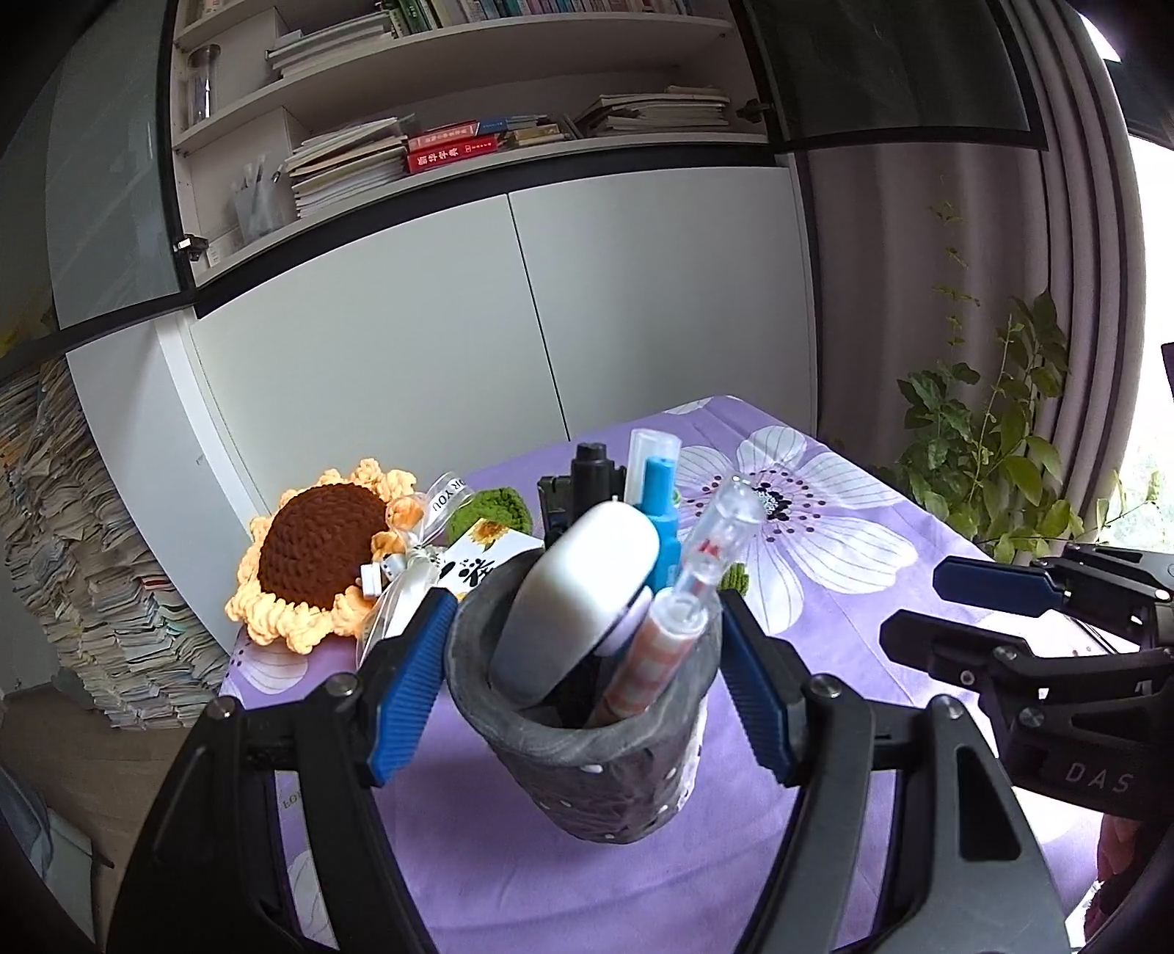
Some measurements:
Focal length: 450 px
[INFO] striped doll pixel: Not in this picture.
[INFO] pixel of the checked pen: (646, 661)
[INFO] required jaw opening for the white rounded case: 1.6 centimetres.
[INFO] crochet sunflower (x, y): (316, 558)
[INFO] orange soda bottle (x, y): No orange soda bottle visible.
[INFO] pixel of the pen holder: (588, 742)
